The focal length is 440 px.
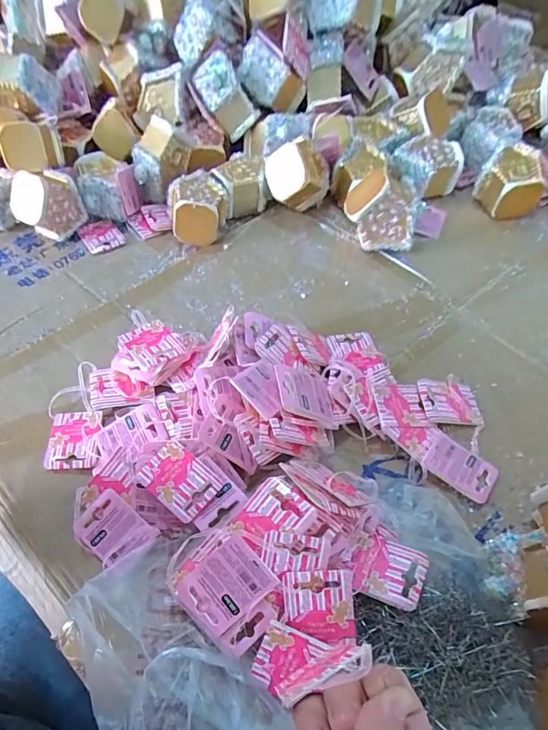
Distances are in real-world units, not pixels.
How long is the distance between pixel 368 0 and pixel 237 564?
0.702 meters

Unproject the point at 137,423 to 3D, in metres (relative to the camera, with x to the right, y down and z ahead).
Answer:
(-0.122, 0.056, 0.375)

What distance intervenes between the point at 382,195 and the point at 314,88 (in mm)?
228

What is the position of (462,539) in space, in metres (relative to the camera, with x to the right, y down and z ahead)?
(0.146, 0.141, 0.339)

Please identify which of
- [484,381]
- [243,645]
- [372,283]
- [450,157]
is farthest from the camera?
[450,157]

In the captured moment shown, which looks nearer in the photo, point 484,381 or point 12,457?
point 12,457

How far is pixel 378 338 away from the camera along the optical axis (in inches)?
19.84

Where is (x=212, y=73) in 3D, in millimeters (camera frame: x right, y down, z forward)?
(-86, -337, 654)

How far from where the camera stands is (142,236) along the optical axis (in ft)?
1.967

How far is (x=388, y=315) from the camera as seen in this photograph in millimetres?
524

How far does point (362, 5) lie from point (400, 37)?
8.5cm

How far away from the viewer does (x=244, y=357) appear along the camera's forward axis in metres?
0.406

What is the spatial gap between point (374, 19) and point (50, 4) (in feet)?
1.333

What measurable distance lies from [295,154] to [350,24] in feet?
0.713

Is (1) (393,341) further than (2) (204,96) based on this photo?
No

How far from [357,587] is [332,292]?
1.129ft

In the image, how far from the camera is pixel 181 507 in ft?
1.053

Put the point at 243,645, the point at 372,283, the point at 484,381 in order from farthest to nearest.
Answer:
the point at 372,283, the point at 484,381, the point at 243,645

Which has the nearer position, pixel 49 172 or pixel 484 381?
pixel 484 381

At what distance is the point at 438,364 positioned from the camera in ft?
1.585

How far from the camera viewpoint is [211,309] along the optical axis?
51.6cm

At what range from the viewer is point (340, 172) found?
638 mm

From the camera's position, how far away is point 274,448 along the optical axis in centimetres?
35.8
